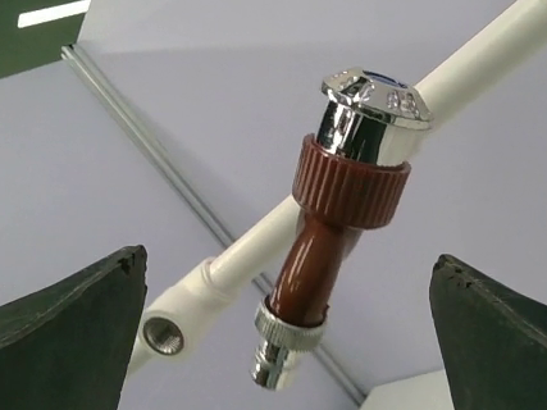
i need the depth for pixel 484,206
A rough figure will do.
Approximately 66 centimeters
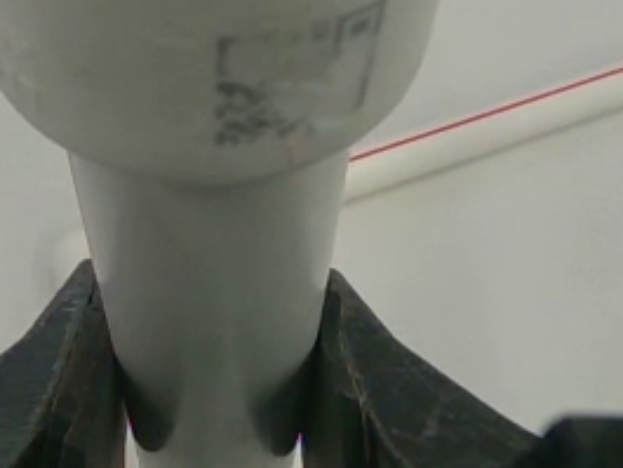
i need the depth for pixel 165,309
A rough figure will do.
Approximately 10 centimeters
